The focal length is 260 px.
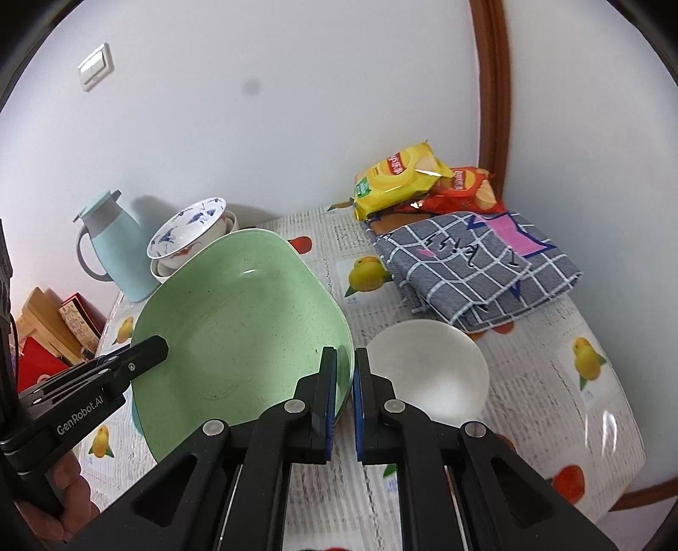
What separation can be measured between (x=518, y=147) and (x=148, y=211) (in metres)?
0.843

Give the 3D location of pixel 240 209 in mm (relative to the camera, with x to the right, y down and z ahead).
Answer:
(-225, -173, 520)

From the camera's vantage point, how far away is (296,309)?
0.152 meters

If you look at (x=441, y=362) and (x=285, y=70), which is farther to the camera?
(x=285, y=70)

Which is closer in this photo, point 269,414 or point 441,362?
point 269,414

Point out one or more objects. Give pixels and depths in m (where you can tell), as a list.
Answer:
- plain white bowl [428,373]: 0.257 m
- pale blue thermos jug [114,250]
- folded grey checked cloth [474,263]: 0.325 m
- speckled green square plate [241,326]: 0.159 m

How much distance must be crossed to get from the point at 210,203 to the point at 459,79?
0.592 metres

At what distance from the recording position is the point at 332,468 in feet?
0.708

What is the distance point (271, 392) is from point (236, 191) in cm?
47.8

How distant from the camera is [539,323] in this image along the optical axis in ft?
0.894

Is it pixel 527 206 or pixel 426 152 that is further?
pixel 527 206

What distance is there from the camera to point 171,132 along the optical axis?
0.360m

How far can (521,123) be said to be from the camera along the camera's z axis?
1.235 ft

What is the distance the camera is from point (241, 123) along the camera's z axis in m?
0.396

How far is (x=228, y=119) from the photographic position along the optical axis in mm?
383

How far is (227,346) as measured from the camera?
15.6cm

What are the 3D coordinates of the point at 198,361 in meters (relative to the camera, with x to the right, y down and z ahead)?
(-0.099, 0.049, 0.153)

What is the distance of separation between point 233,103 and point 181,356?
454 millimetres
